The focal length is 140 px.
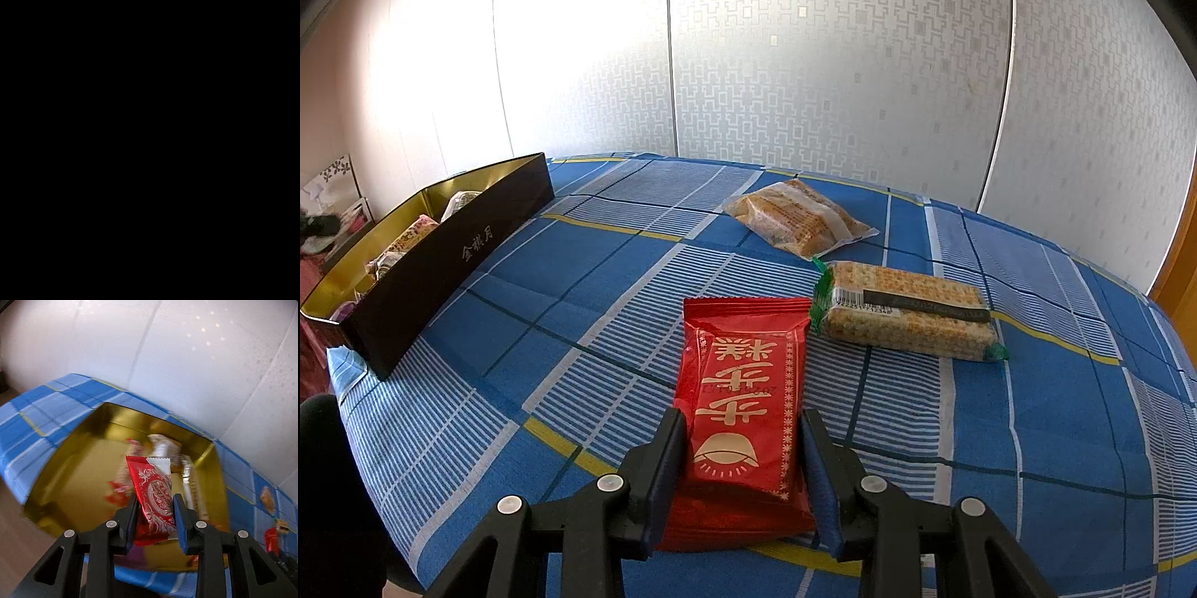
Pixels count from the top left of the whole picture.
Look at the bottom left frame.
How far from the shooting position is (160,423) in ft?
1.021

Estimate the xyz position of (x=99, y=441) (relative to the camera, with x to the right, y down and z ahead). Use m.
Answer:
(-0.102, -0.016, 0.276)

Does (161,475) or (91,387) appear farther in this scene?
(91,387)

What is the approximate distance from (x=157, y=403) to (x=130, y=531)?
0.468m

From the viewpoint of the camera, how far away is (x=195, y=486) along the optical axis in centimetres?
24.0

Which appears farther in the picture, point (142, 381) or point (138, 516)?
point (142, 381)

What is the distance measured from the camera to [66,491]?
7.10 inches

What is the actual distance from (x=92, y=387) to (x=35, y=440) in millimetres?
296

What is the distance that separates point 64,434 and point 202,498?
12.06 inches

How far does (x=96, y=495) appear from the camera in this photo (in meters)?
0.197

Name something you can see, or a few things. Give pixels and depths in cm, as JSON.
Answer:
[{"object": "gold-lined box", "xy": [83, 464], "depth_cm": 22.5}]

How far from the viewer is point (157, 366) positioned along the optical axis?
40.8cm

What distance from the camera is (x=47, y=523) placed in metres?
0.136

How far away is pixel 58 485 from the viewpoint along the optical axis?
0.180 meters

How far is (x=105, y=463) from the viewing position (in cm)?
24.3

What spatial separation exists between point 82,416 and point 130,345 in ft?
1.006

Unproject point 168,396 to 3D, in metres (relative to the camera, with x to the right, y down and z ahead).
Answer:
(0.066, -0.182, 0.455)

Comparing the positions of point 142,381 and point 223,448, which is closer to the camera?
point 223,448
